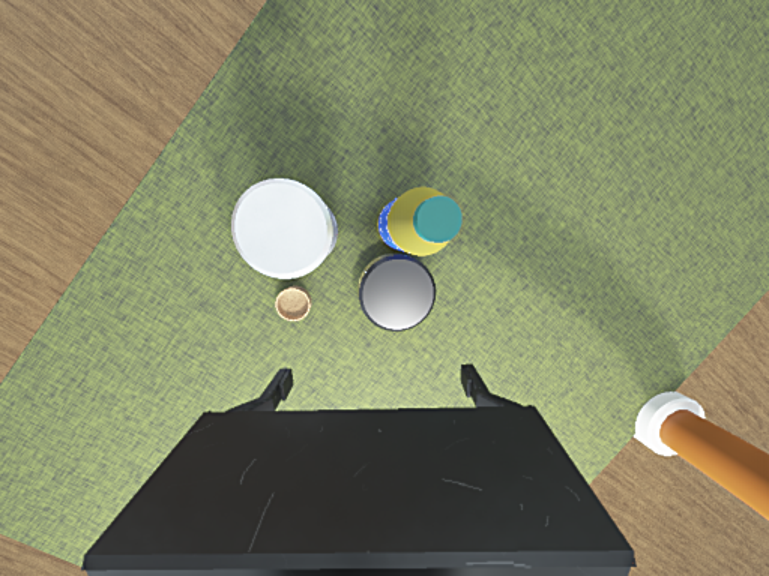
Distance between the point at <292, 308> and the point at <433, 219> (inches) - 8 in
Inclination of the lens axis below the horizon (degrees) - 77°
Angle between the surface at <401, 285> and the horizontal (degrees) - 0°
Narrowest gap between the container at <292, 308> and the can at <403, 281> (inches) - 2 in
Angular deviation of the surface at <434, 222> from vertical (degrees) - 90°
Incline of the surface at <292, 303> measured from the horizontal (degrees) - 1°
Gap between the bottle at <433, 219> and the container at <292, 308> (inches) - 4 in
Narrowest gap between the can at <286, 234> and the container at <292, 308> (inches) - 1 in
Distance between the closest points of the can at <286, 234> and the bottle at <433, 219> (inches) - 2 in
